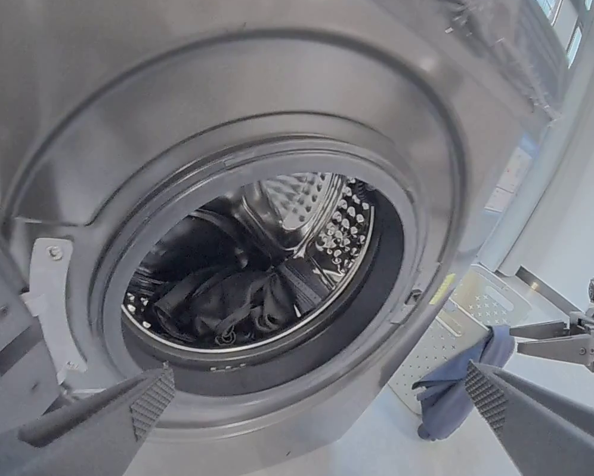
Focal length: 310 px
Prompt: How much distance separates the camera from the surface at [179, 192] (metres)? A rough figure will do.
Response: Approx. 0.18 m

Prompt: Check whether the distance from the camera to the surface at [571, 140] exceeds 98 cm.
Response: Yes

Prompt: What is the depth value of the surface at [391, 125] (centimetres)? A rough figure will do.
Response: Approx. 22 cm

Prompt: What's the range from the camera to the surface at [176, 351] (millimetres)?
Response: Approx. 350 mm

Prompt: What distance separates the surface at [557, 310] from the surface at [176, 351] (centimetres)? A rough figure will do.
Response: Approx. 248 cm

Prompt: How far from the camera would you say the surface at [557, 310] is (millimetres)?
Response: Approx. 1763 mm

